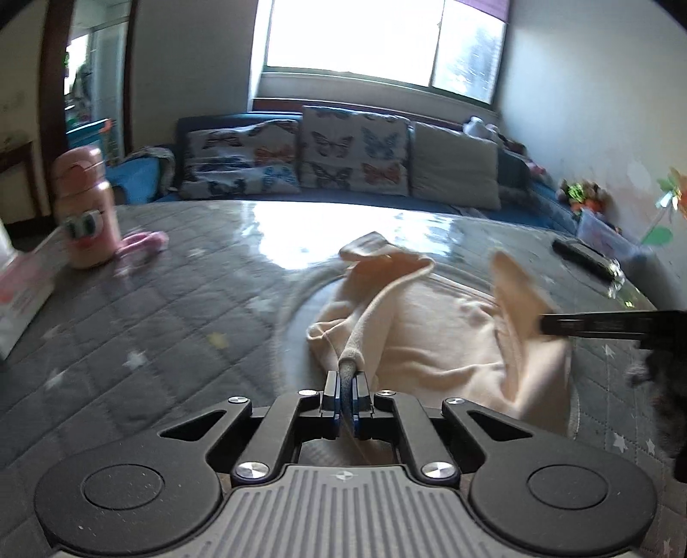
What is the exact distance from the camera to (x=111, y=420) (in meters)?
0.18

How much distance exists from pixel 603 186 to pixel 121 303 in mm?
2286

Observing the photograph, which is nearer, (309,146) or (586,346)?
(586,346)

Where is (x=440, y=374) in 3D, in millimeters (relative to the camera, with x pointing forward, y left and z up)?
(236, -73, -56)

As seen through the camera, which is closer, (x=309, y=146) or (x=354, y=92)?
(x=309, y=146)

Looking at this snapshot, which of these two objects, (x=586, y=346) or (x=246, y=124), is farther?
(x=246, y=124)

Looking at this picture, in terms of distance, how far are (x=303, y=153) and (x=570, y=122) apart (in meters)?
1.88

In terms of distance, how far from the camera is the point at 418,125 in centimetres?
165.7

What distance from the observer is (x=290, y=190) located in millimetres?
1527

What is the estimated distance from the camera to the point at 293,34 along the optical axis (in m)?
1.88

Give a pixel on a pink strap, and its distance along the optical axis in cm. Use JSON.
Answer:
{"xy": [144, 245], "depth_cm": 35.0}

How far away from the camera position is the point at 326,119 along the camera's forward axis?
1545 millimetres

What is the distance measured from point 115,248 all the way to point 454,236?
0.53m

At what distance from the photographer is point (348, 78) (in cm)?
206.8

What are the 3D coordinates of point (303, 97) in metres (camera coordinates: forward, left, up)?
(2.083, 0.330, 1.575)

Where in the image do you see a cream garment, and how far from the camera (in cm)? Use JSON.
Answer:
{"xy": [434, 344], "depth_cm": 26.9}

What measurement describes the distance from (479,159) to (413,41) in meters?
1.38

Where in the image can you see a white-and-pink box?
(22, 292)

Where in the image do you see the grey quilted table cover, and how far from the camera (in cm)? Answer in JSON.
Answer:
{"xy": [150, 326], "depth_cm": 26.1}

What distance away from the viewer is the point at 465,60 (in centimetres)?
213.0

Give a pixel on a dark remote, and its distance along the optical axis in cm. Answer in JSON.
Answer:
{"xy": [586, 258], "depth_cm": 52.5}

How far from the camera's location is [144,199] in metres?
1.19
